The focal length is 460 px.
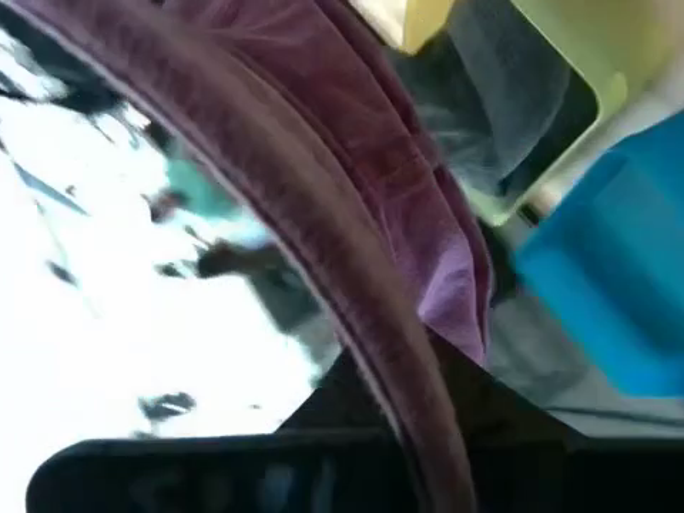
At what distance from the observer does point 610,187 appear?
0.40 metres

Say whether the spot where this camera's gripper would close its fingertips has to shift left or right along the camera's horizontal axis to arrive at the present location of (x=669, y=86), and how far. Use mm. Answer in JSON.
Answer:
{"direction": "right", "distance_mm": 213}

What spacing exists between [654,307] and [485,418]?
45.0cm

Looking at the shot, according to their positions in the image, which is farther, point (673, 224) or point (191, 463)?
point (673, 224)

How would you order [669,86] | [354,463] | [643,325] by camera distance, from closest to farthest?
[354,463]
[669,86]
[643,325]

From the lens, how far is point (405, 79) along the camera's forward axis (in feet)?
1.37

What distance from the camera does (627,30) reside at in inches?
12.39

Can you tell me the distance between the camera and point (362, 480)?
36 mm

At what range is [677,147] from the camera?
300 mm

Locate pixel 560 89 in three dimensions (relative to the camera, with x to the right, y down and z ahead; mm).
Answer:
(161, -124, 334)

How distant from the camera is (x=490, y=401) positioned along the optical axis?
0.218ft

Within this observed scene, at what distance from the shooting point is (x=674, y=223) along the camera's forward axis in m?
0.36

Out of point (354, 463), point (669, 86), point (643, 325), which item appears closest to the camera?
point (354, 463)

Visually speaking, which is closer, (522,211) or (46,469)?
(46,469)

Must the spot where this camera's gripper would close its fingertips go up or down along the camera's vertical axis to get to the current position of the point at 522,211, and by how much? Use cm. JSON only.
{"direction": "up", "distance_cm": 7.0}

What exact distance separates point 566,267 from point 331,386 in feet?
1.59

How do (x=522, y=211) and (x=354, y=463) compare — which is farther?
(x=522, y=211)

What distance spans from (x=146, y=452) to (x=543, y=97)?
0.38m

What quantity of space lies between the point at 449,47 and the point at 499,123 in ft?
0.26

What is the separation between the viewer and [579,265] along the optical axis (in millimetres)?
485

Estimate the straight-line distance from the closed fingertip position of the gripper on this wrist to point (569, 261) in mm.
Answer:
445

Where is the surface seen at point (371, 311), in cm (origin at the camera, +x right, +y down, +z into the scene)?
(0.4, 0.8, 6.7)

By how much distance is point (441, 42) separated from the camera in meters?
0.40

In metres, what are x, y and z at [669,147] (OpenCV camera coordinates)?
(0.220, -0.073, 0.300)

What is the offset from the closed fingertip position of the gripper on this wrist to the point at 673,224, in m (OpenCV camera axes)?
(0.253, -0.046, 0.250)

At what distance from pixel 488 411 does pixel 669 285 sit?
1.384 feet

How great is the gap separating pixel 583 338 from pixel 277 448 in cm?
52.7
